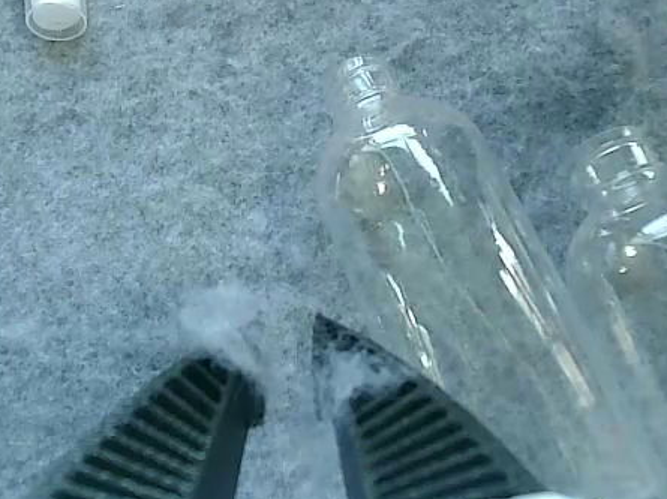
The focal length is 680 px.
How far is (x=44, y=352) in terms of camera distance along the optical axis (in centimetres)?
17.1

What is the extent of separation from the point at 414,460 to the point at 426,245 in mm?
91

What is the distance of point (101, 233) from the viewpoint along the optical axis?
0.182 m

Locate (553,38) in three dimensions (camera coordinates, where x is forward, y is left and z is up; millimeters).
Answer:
(196, -63, 61)

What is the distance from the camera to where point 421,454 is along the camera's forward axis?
91 millimetres

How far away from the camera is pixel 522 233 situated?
0.573ft

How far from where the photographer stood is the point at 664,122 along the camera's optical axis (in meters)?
0.185

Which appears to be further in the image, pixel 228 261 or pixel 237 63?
pixel 237 63

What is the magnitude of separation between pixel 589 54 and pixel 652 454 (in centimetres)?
10.7

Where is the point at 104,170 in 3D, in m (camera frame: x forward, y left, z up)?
(0.189, 0.065, 0.023)

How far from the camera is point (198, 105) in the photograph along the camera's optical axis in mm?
195

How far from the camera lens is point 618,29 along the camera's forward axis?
19.6 cm

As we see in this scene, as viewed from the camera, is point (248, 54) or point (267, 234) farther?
point (248, 54)

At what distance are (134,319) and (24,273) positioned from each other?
3.5 centimetres

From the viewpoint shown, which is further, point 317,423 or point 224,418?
point 317,423

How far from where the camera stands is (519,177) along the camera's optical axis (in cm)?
18.1

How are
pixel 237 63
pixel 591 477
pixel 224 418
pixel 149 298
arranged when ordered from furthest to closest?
pixel 237 63, pixel 149 298, pixel 591 477, pixel 224 418

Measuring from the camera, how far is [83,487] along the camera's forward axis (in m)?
0.082

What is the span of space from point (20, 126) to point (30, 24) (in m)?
0.031

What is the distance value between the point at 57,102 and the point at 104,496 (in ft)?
0.492

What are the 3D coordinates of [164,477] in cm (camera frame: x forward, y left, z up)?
(8.5, 2.1, -2.8)

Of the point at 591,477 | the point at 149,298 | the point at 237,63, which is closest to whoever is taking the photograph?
the point at 591,477

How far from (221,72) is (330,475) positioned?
4.62 inches
